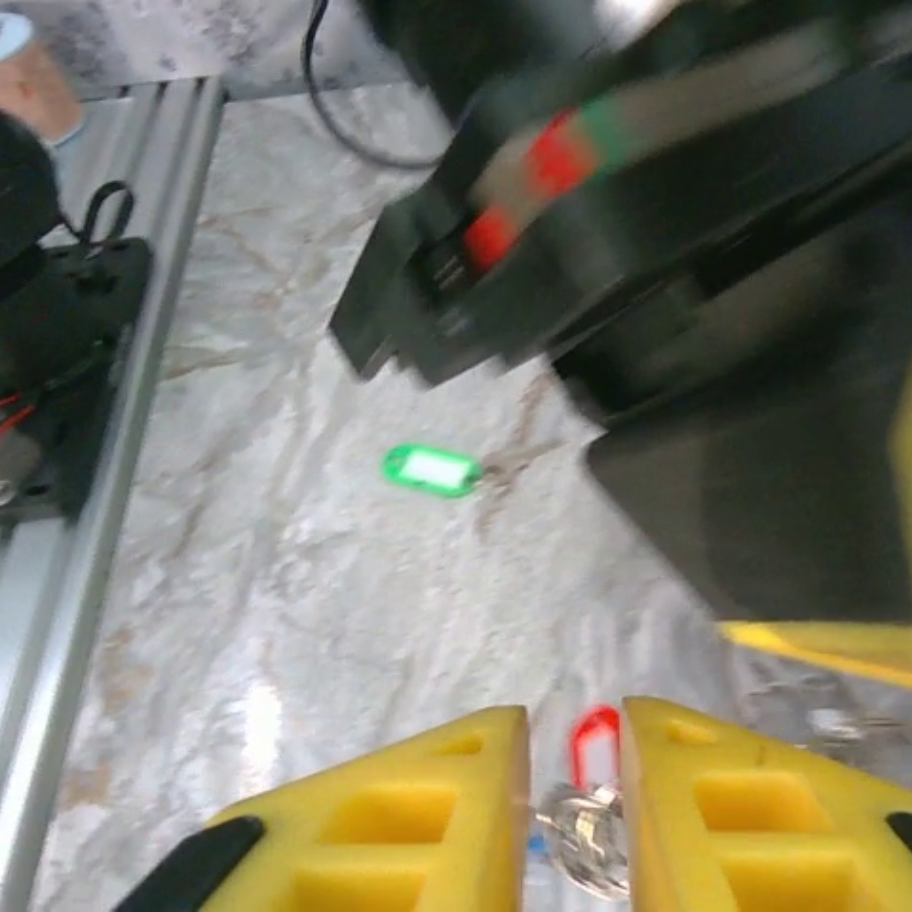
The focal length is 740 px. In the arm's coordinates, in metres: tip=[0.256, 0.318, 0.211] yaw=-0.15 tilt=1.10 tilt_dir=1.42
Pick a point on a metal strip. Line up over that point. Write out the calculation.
Metal strip: at (37, 616)
Where the gripper would land: below the image
Error right in the image ≈ -0.235 m
Error up in the image ≈ 0.114 m
Image right, in the arm's axes = (cos(yaw), sin(yaw)) = (cos(-0.15), sin(-0.15)) = (0.989, -0.149)
Image up, in the arm's axes = (-sin(yaw), cos(yaw)) = (0.149, 0.989)
Move = error right × image right + error up × image up = -0.235 × (0.989, -0.149) + 0.114 × (0.149, 0.989) = (-0.215, 0.148) m
Target = tip + move = (0.256, 0.318) + (-0.215, 0.148) = (0.041, 0.466) m
Length of the move = √((-0.215)² + 0.148²) = 0.261 m
Lined up to begin with (within 0.02 m)? 0.261 ≥ 0.02, so no
